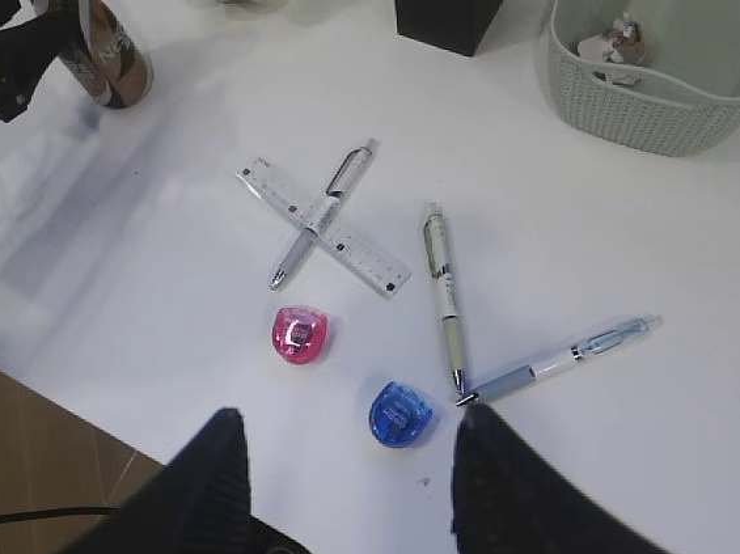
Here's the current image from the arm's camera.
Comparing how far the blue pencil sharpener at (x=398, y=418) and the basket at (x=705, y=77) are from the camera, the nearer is the blue pencil sharpener.
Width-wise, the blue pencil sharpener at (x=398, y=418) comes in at 3.8 centimeters.
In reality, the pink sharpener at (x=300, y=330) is 3.8 centimeters wide.
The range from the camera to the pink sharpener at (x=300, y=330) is 46.3 centimeters.
